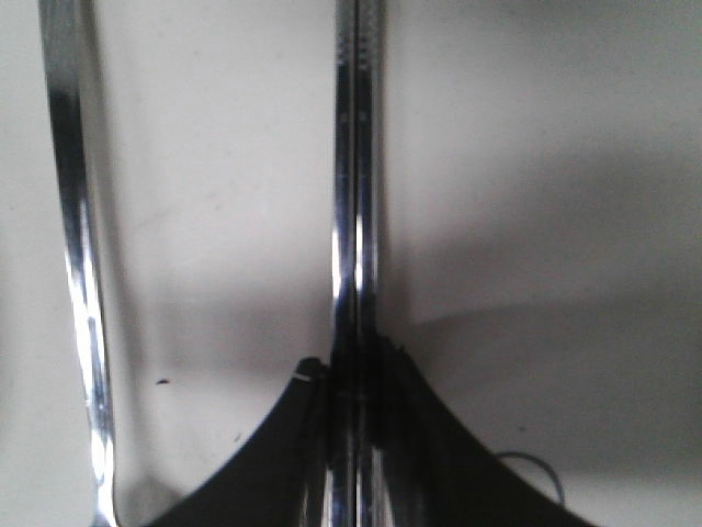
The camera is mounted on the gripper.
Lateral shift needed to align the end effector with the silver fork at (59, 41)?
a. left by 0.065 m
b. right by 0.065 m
a
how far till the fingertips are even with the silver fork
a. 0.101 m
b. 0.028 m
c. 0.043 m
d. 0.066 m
b
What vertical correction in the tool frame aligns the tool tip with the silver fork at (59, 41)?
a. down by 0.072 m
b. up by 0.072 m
b
